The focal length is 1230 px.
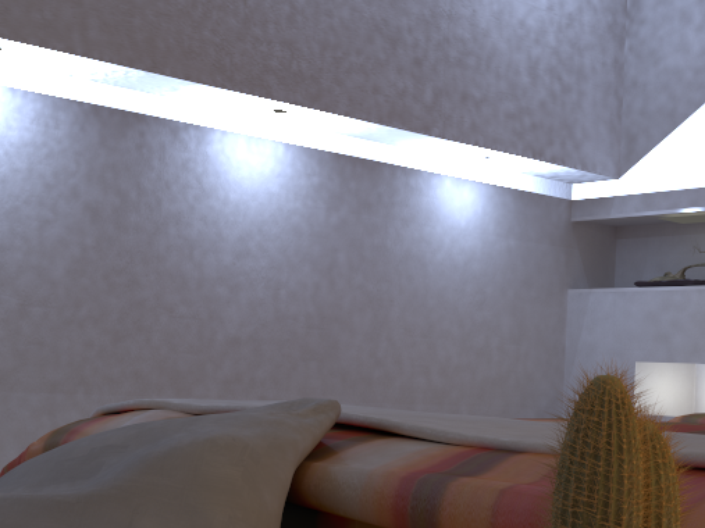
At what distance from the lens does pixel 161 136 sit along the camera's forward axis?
3684 millimetres

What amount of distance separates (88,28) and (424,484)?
226 cm

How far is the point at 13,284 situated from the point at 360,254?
129 centimetres

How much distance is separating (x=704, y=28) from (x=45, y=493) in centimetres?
379

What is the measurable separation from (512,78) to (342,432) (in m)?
2.95

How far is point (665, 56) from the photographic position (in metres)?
4.71

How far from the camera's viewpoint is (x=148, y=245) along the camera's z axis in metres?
3.63

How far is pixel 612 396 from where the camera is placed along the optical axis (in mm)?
749

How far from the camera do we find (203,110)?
12.4 ft

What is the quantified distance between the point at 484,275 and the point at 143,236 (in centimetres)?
149

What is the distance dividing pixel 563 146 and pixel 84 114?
1.87 m

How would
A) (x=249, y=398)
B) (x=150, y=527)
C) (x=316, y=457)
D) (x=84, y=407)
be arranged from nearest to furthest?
(x=150, y=527), (x=316, y=457), (x=84, y=407), (x=249, y=398)

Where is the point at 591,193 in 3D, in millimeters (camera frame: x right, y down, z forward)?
(934, -271, 4896)

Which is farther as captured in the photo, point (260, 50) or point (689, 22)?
point (689, 22)

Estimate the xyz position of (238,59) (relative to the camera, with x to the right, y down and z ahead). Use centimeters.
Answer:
(-33, -59, 361)

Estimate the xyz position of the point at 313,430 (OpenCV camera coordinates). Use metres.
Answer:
(-0.05, 0.20, 1.50)

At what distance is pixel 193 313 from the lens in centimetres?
373

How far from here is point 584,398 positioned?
0.76 m

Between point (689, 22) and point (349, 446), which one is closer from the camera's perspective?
point (349, 446)

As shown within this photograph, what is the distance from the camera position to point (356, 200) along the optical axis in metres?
4.19

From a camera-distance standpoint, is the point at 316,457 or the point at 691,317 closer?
the point at 316,457

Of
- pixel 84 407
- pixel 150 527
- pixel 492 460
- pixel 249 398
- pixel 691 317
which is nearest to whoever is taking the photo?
pixel 150 527

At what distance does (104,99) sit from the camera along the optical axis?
140 inches
